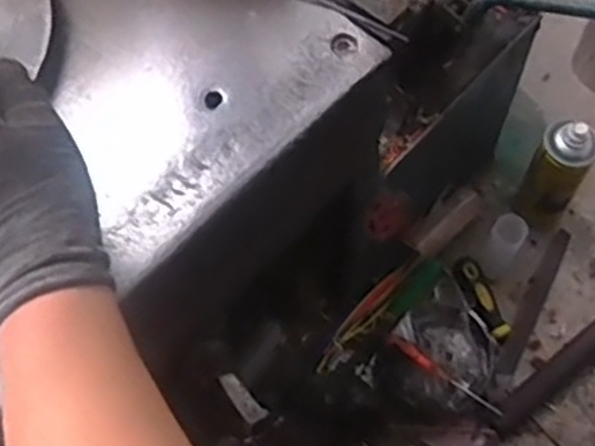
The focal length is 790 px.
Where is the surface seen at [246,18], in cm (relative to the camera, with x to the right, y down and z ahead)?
(-3.6, -14.9, 58.3)

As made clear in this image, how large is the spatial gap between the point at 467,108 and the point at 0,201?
65.7 centimetres

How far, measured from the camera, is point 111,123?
53.9 cm

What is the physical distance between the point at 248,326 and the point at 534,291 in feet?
1.163

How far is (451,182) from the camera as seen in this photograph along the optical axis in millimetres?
977

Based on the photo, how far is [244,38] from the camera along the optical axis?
1.884 ft

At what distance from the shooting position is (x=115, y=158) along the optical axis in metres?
0.525

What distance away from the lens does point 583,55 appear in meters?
1.097

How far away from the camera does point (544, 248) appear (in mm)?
970

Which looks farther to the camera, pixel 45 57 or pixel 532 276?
pixel 532 276

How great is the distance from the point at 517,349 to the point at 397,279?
16.2cm

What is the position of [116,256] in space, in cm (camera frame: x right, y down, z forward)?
(-10.9, 2.1, 49.2)

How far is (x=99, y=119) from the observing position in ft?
1.770

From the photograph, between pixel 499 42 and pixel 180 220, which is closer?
pixel 180 220

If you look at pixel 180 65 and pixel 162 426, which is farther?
pixel 180 65

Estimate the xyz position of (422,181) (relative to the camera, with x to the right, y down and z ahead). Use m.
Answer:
(0.158, -0.052, 0.988)

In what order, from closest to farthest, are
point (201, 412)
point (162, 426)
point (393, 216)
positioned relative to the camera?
point (162, 426) → point (393, 216) → point (201, 412)

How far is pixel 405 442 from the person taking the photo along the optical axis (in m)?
0.856

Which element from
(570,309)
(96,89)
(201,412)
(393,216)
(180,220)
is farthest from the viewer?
(570,309)

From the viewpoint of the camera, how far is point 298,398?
2.768 feet

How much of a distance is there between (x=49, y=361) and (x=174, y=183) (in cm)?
17.7

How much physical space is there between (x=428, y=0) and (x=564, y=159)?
0.263 metres

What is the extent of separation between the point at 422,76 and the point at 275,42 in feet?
0.844
